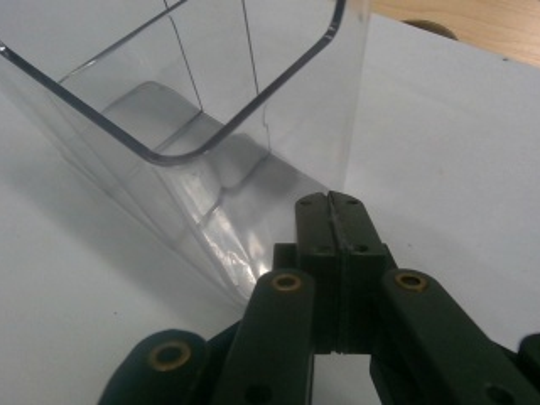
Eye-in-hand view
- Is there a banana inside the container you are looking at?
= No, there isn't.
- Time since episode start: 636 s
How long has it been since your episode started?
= It has been 636 seconds since the episode started.
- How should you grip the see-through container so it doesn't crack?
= Gently, by its rim or wall
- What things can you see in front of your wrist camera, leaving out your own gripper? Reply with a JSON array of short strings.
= ["clear plastic container", "white surface", "wooden surface"]
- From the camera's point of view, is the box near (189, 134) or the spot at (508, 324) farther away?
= box near (189, 134)
